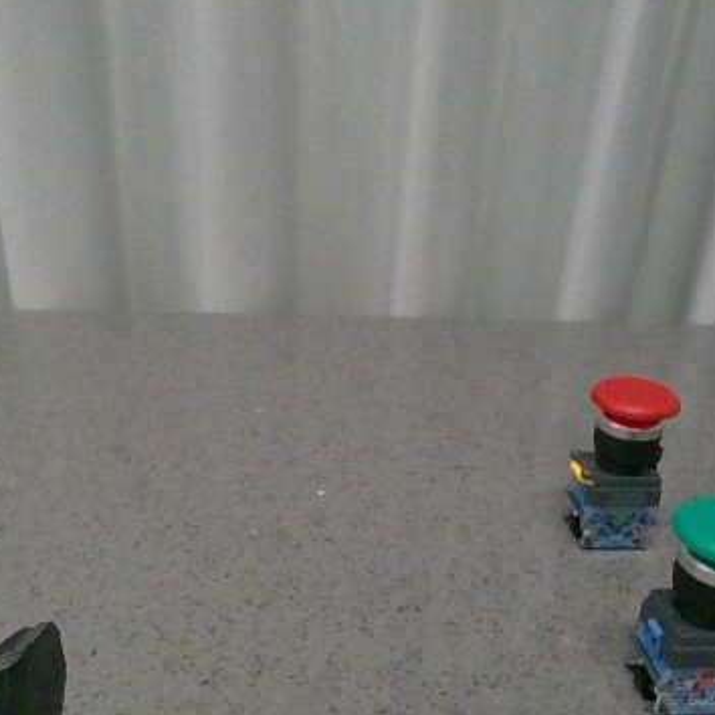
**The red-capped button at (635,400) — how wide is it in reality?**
About 0.037 metres, judging by the image.

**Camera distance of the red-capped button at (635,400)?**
It's about 0.355 metres away.

